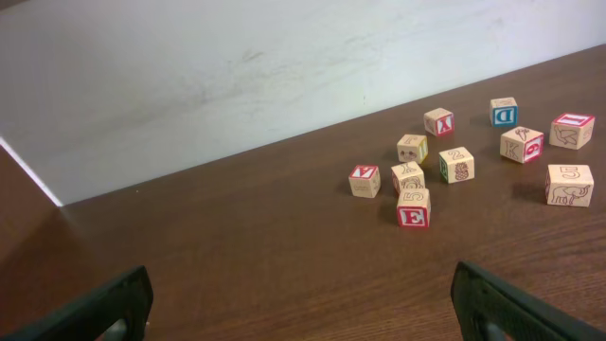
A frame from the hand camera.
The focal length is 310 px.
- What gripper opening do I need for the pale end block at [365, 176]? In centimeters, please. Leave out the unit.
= 3.9
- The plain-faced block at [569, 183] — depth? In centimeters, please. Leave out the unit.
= 28.2
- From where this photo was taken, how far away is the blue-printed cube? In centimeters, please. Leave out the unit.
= 43.6
